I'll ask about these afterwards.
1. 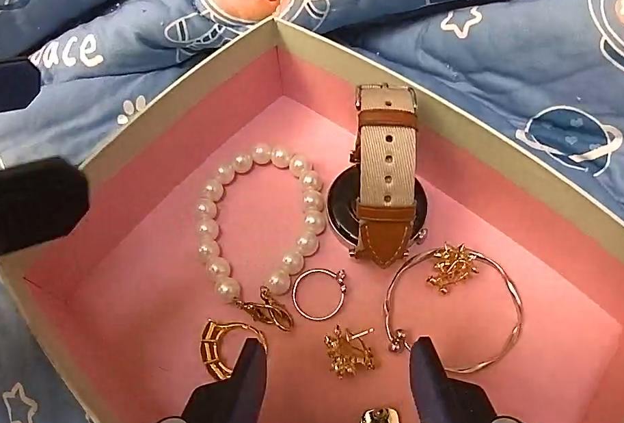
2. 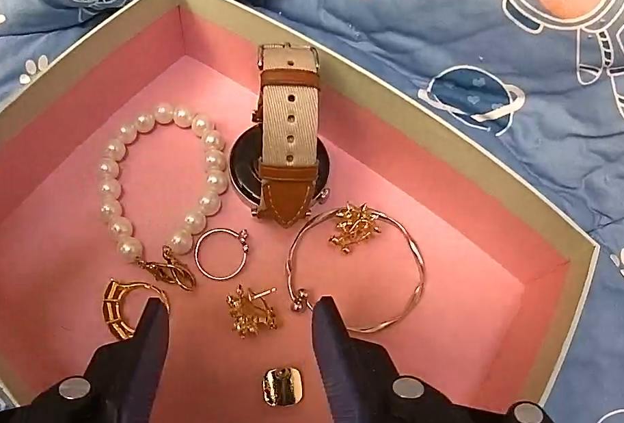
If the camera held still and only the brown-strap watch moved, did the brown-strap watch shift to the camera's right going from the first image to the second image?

no

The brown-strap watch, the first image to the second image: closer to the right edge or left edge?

left edge

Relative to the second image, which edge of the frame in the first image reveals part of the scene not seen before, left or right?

left

